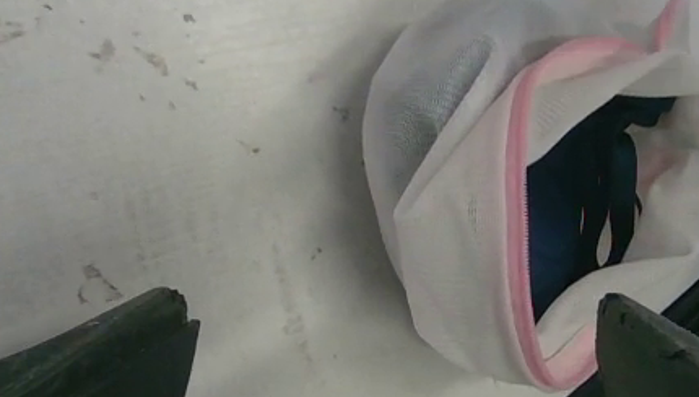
**Question:** Estimate how far from the lens the spot at (597, 266) is. [mm] Leave out the unit.
**Answer:** 306

**Question:** please estimate depth for the spot at (13, 332)
[mm] Leave out the unit.
**Answer:** 205

**Question:** How far does the spot at (680, 290) lie from the point of view of this shot, in mm? Leave out the unit.
**Answer:** 470

**Question:** Give me the range from the camera to the spot at (369, 70). [mm] Leave out the unit.
**Answer:** 299

**Question:** Estimate how far the spot at (597, 266) lies from the spot at (680, 290) in the physical scene. [mm] Leave out the unit.
**Answer:** 206

**Question:** distance from camera to the spot at (91, 264), in mm? Leave out the unit.
**Answer:** 220

